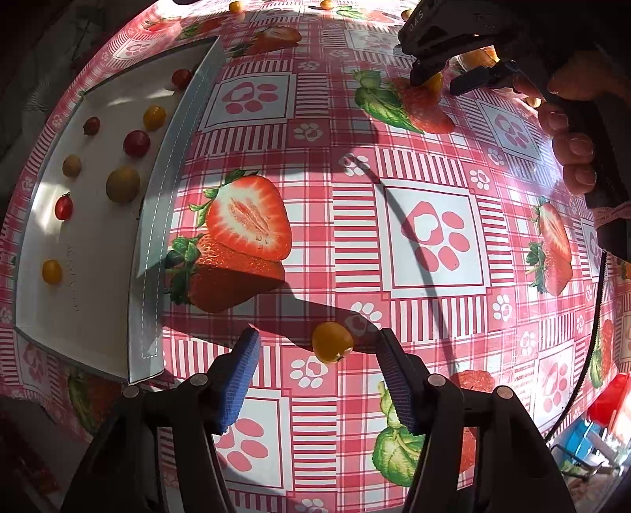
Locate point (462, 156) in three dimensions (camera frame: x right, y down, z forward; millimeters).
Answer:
(112, -87, 150)

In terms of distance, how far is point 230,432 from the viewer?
0.375 feet

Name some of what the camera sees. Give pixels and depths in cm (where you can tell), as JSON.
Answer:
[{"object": "cable", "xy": [588, 355]}, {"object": "white tray", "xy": [91, 245]}, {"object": "yellow cherry tomato", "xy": [332, 341], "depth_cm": 11.2}]

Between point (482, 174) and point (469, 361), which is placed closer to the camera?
point (469, 361)

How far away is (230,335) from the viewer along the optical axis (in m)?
0.126

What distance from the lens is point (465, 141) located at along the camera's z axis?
15.3cm

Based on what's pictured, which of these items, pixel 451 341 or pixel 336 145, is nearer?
pixel 451 341

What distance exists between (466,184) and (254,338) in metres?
0.169

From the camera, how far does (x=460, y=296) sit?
130mm

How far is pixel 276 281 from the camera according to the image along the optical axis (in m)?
0.131

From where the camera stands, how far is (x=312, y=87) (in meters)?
0.161

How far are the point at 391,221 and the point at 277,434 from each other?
0.464ft

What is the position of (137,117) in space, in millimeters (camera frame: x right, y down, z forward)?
(-177, -149, 155)

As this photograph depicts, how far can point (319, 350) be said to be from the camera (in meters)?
0.113

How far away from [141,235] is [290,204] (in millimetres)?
87

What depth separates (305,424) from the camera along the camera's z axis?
0.116m

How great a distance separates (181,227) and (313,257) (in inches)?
3.44

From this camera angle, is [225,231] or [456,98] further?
[456,98]
